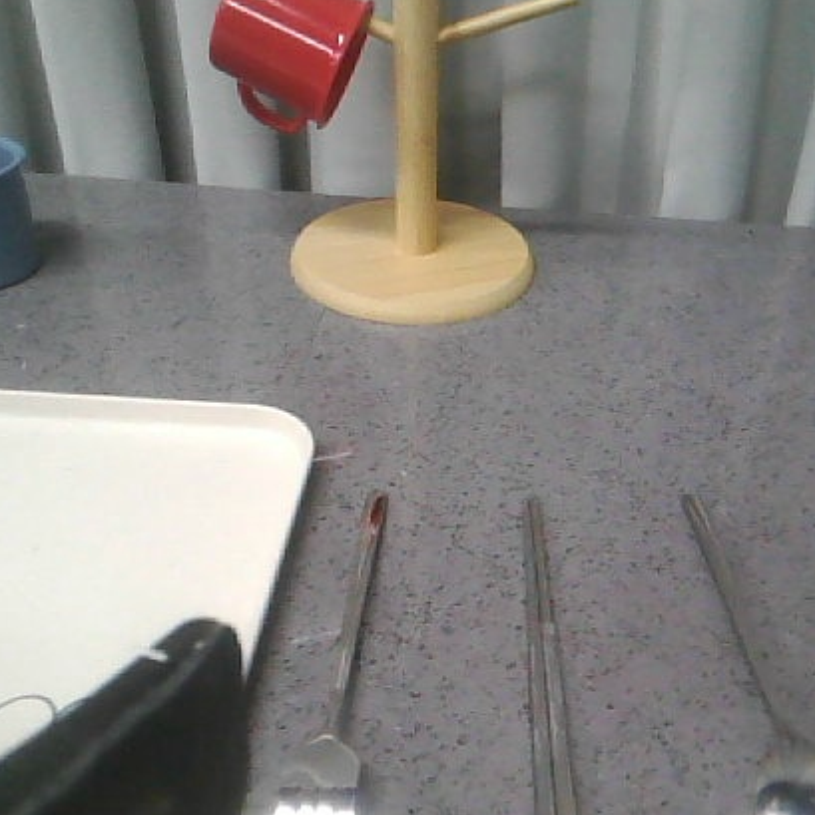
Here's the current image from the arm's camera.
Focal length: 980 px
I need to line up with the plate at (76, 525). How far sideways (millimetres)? left 193 millimetres
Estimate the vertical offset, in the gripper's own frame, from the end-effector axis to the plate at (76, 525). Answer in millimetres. down 117 millimetres
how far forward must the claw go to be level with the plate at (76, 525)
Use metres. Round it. about 0.27 metres
